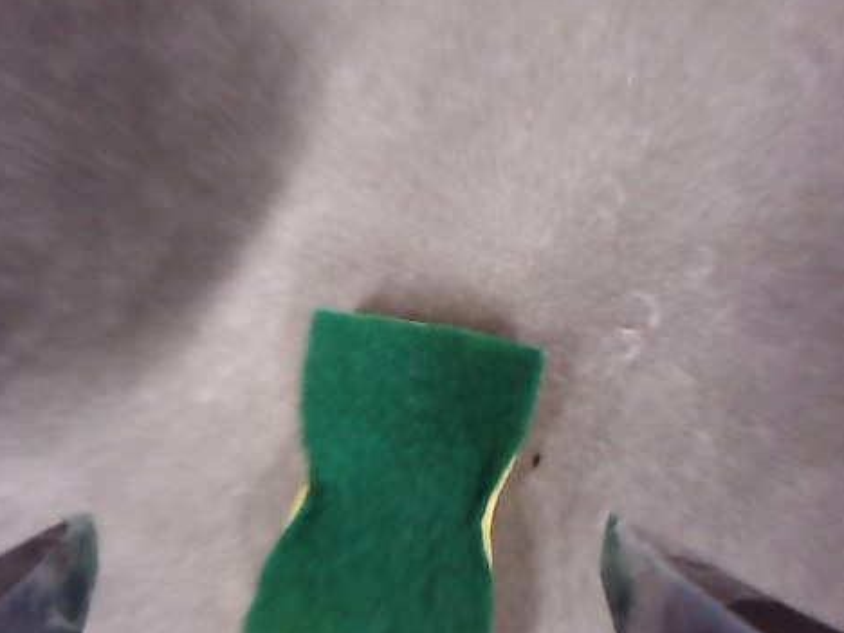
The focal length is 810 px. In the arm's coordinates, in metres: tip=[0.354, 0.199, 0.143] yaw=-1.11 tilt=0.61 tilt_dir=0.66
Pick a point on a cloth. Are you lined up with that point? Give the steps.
Cloth: pixel (401, 509)
Going straight down, the gripper lands at: (393, 549)
Offset right in the picture ≈ 0.002 m
Offset up in the picture ≈ 0.010 m
Picture right, in the arm's axes = (cos(yaw), sin(yaw)) = (cos(-1.11), sin(-1.11)) = (0.445, -0.896)
Picture up, in the arm's axes = (-sin(yaw), cos(yaw)) = (0.896, 0.445)
Move = offset right × picture right + offset up × picture up = 0.002 × (0.445, -0.896) + 0.010 × (0.896, 0.445) = (0.010, 0.003) m
Goal = tip + move = (0.354, 0.199) + (0.010, 0.003) = (0.364, 0.202) m
Distance to move = √(0.010² + 0.003²) = 0.010 m
Lined up (within 0.02 m)? 0.010 < 0.02, so yes
